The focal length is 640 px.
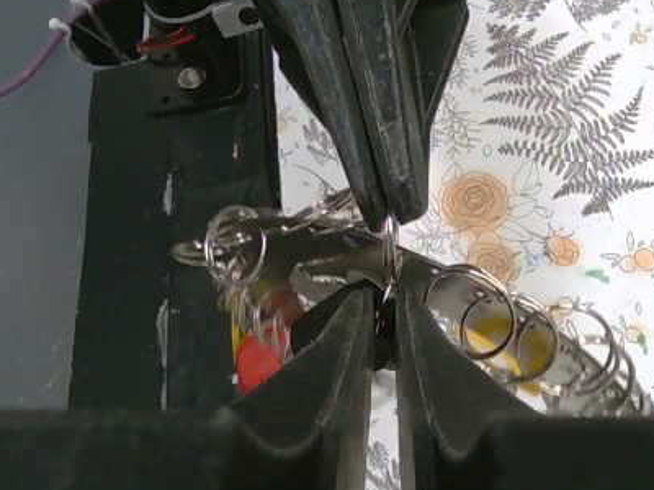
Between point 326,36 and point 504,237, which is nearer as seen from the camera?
point 326,36

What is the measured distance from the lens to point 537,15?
1.361 feet

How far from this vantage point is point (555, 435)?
0.04 metres

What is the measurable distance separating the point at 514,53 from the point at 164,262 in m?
0.26

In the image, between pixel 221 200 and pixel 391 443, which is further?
pixel 221 200

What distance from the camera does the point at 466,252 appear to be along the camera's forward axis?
354 millimetres

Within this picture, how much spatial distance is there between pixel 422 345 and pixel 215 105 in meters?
0.36

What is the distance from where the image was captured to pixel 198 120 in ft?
1.45

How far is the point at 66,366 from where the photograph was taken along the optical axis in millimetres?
380

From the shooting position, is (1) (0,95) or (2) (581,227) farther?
(1) (0,95)

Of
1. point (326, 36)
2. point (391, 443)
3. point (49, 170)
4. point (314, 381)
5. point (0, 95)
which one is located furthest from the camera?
point (0, 95)

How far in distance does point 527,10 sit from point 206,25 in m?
0.23

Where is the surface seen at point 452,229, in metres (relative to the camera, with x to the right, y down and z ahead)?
(0.072, -0.009, 0.362)

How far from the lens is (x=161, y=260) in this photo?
0.40 meters

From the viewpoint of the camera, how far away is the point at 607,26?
398 millimetres

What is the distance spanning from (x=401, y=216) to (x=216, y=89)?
0.34 m

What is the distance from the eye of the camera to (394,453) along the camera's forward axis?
31.7 cm

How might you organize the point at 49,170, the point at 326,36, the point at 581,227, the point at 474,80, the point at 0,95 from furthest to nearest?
the point at 0,95 > the point at 49,170 > the point at 474,80 > the point at 581,227 > the point at 326,36

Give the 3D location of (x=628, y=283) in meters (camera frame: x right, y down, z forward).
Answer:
(0.159, 0.020, 0.325)

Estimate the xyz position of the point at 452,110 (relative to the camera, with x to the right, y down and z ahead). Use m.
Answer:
(0.079, -0.085, 0.396)

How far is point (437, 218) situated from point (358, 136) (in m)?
0.25

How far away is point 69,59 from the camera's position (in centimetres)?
49.4

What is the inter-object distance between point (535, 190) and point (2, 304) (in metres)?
0.33
